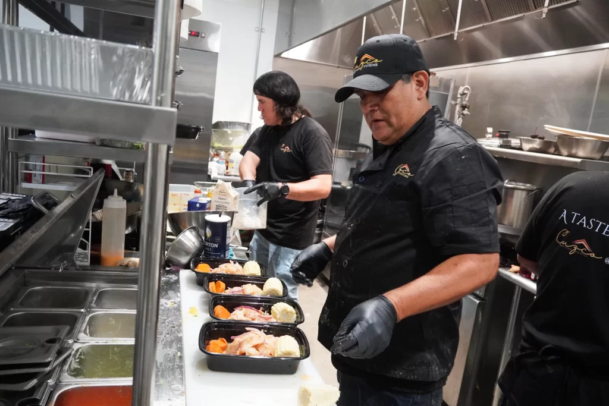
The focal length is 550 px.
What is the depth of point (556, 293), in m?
1.514
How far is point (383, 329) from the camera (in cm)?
117.9
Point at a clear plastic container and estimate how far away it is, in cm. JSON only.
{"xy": [113, 229], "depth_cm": 172.6}
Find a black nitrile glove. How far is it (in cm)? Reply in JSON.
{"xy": [366, 329], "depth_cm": 116.9}
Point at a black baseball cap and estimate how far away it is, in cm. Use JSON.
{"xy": [383, 63], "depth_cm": 131.3}
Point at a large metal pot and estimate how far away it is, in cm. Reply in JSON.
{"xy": [516, 204], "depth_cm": 232.2}
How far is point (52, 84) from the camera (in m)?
0.761
